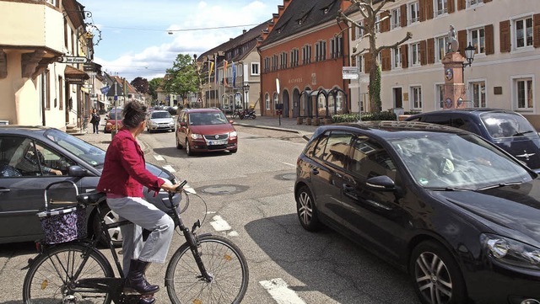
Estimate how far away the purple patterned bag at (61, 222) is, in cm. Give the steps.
Edge pixels: (37, 215), (85, 215)
Actual span ≈ 36.7 cm
Span in the image = 85 - 37 = 48 px
Focal length ≈ 480 px
Distance = focal length * actual span / span in the image = 480 * 36.7 / 48 = 367.0 cm
